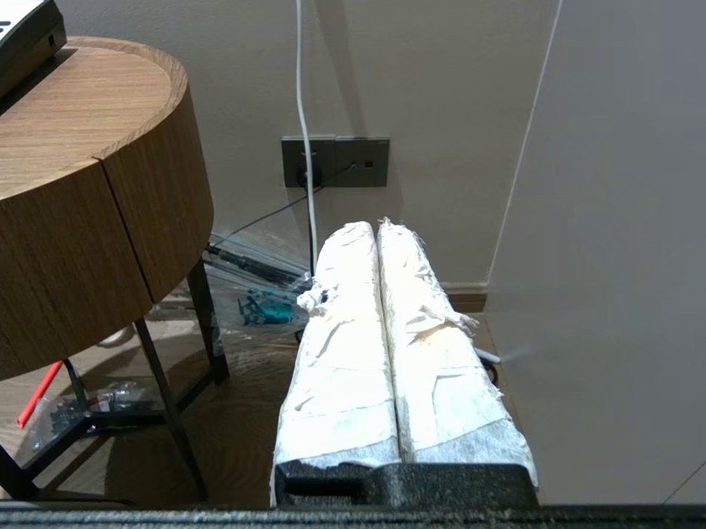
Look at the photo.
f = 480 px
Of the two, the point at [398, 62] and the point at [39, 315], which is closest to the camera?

point at [39, 315]

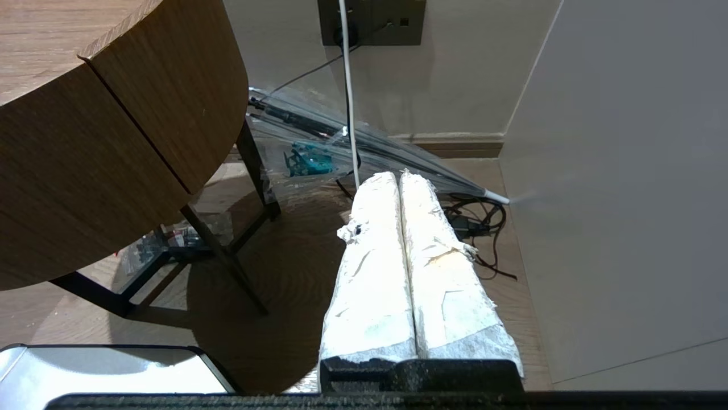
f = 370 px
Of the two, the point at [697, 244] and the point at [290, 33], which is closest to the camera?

point at [697, 244]

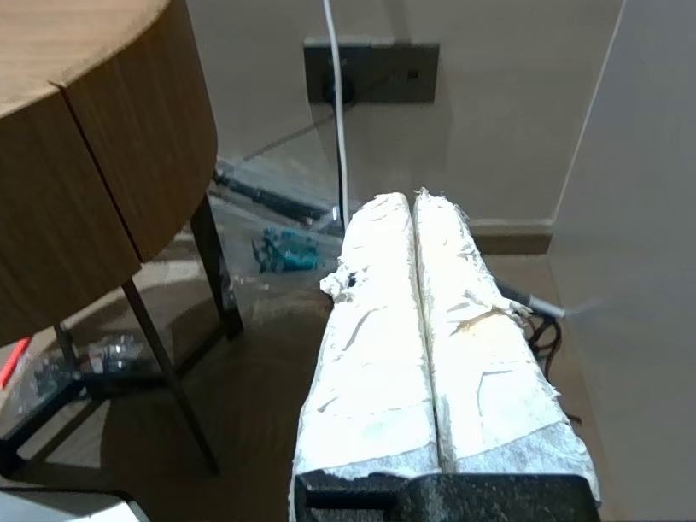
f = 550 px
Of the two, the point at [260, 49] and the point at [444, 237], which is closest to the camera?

point at [444, 237]

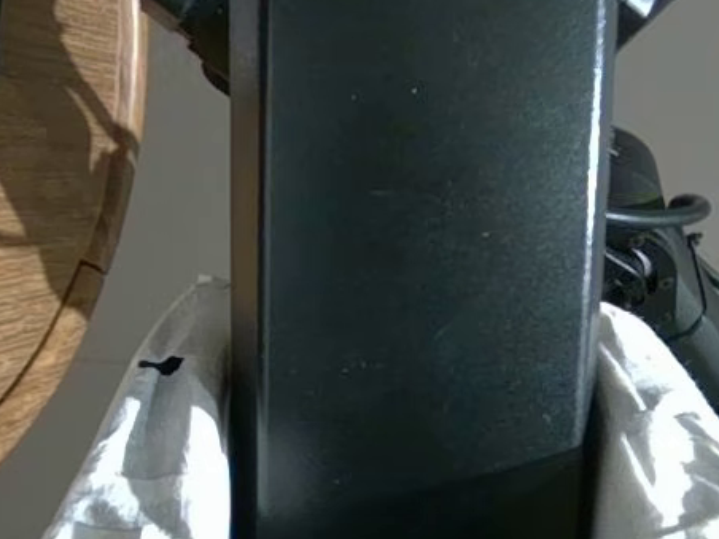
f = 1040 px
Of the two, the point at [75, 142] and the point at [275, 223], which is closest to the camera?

point at [275, 223]

